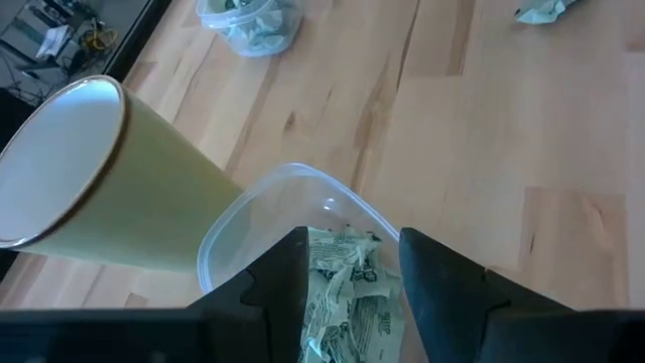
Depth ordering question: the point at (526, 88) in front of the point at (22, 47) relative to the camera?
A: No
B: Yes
B
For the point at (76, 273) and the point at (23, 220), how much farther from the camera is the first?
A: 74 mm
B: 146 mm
B
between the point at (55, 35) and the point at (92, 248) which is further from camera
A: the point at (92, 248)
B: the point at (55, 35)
B
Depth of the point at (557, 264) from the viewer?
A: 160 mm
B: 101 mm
A
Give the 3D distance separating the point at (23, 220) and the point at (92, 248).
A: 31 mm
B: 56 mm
A
